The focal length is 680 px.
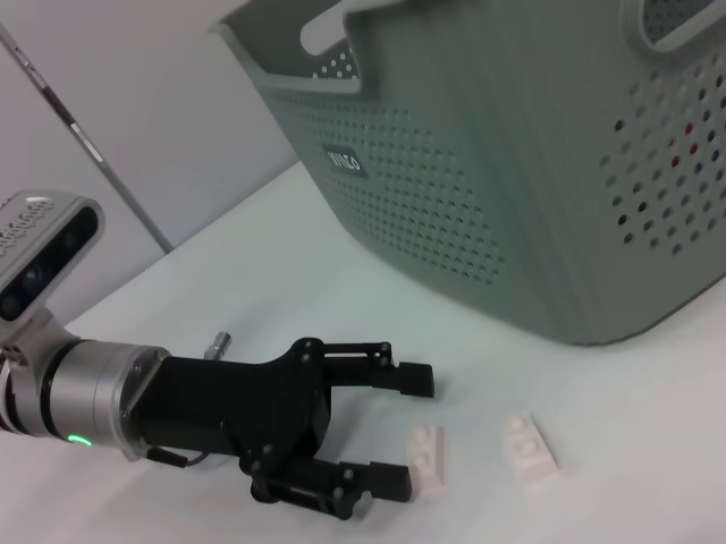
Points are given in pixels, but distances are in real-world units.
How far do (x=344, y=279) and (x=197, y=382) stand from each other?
0.665 ft

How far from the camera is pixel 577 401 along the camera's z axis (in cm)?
32.4

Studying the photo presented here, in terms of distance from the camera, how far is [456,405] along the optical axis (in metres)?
0.36

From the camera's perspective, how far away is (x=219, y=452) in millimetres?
334

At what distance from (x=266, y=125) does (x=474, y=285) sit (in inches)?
19.68

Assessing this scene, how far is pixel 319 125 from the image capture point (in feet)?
1.38

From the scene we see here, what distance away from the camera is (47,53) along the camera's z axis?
694 mm

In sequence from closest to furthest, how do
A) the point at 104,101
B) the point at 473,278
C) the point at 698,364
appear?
the point at 698,364, the point at 473,278, the point at 104,101

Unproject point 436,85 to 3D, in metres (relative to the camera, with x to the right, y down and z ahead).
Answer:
(0.027, -0.076, 0.278)

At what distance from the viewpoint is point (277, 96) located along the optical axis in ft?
1.49

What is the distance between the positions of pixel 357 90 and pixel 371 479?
0.18 metres

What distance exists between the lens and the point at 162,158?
77.3cm

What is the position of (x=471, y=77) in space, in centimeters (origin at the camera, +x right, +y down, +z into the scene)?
(3.8, -7.5, 26.2)

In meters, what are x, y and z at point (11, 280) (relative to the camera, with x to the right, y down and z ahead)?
(-0.168, 0.003, 0.325)

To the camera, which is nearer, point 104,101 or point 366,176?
point 366,176

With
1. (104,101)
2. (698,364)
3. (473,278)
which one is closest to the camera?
(698,364)

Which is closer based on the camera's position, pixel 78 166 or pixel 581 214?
pixel 581 214

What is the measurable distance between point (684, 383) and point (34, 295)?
0.999 ft

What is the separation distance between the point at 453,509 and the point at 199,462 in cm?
19.0

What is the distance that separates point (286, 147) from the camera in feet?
2.72

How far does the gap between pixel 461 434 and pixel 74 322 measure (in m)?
0.55

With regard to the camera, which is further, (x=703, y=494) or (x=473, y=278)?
(x=473, y=278)

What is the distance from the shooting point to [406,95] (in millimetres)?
302
